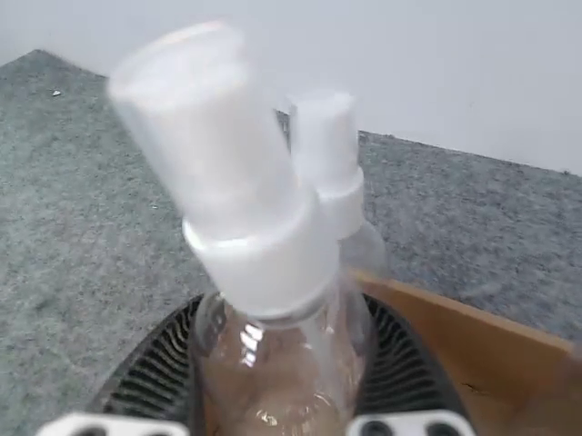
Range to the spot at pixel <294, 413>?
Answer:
The depth of the spot at pixel <294, 413> is 3.8 in.
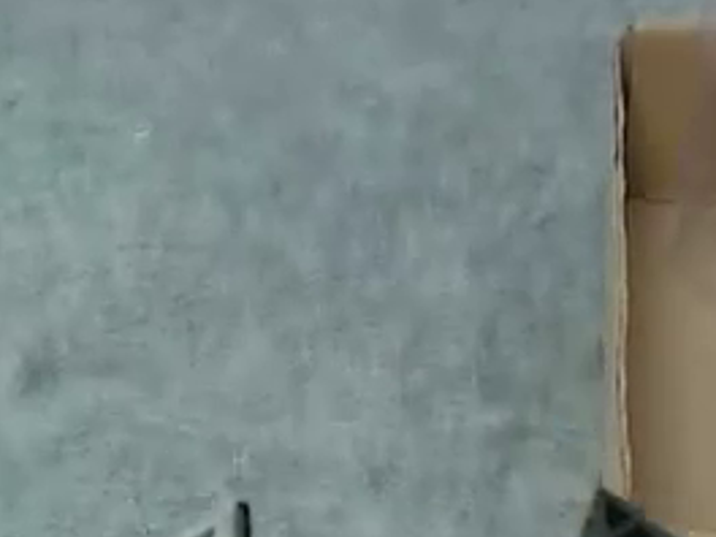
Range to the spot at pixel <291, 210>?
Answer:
The depth of the spot at pixel <291, 210> is 14.9 in.
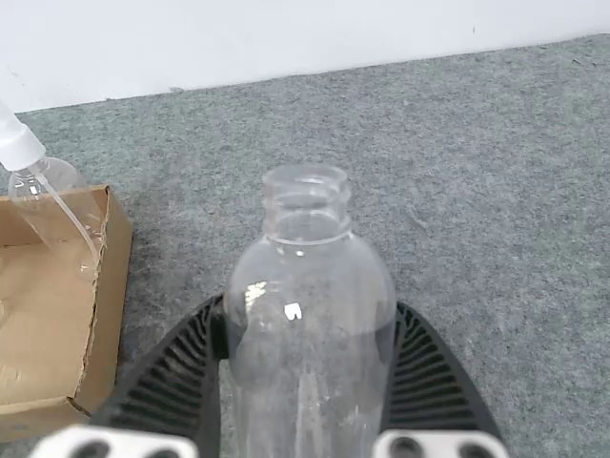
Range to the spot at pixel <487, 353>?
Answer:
The depth of the spot at pixel <487, 353> is 11.4 in.
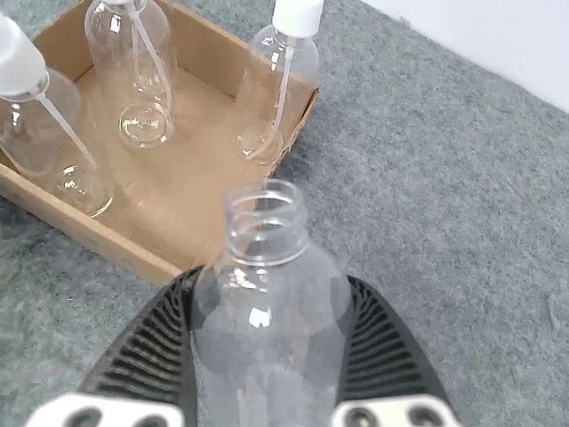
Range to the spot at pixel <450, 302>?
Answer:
The depth of the spot at pixel <450, 302> is 13.3 in.
